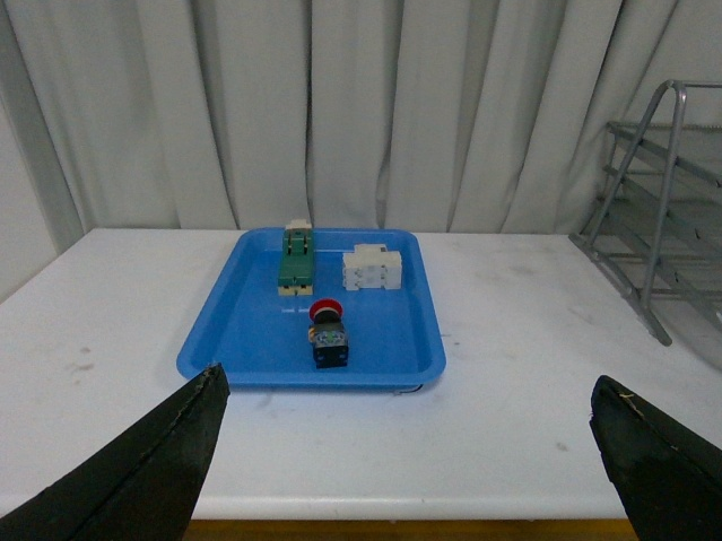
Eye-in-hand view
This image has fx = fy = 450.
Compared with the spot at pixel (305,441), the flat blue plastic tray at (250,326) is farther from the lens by 5.4 inches.
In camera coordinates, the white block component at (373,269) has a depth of 23.6 inches.
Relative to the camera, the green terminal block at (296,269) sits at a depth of 23.2 inches.
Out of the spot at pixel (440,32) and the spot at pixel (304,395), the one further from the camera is the spot at pixel (440,32).
